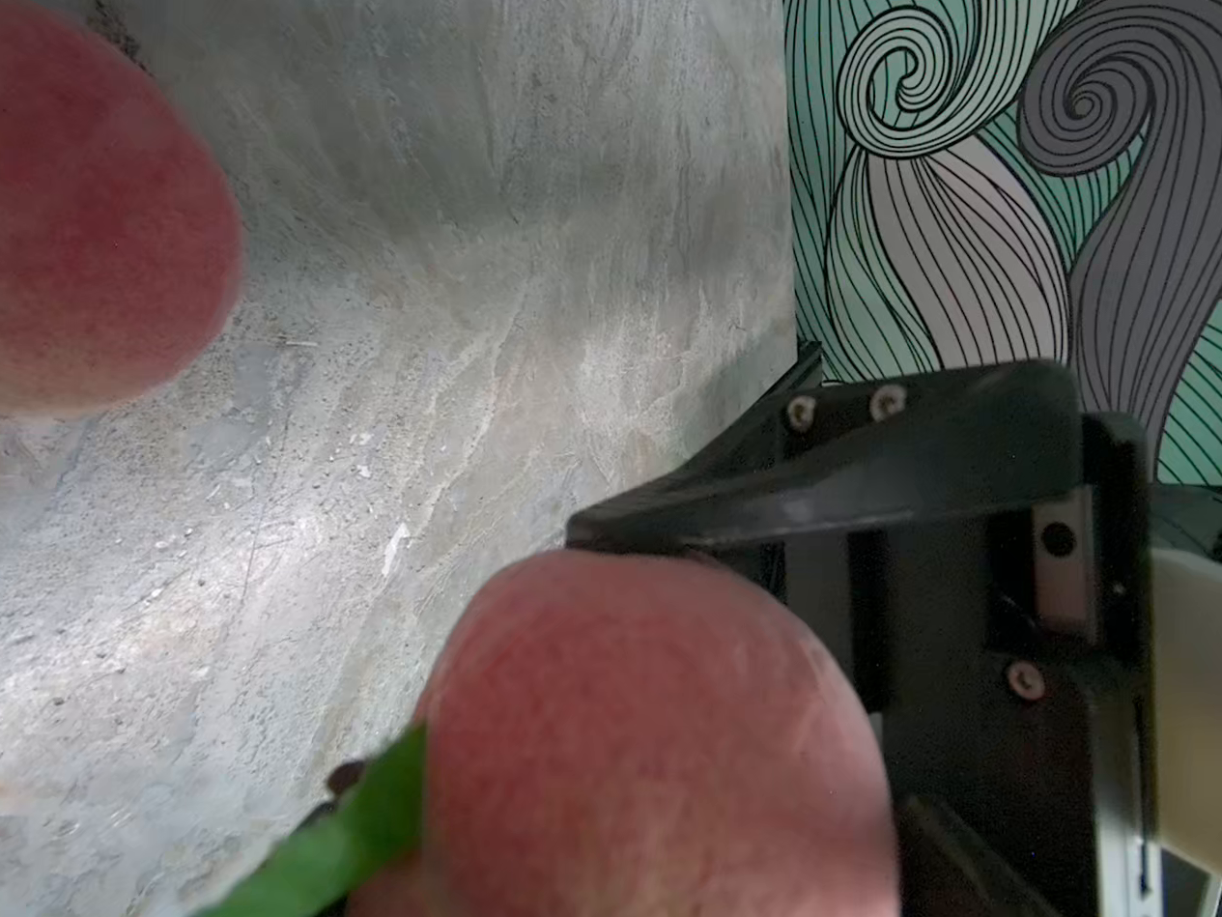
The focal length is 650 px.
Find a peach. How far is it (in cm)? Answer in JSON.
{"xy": [659, 821], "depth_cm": 7.1}
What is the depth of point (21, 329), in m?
0.131
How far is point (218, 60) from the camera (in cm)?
20.7
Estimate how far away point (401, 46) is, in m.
0.258
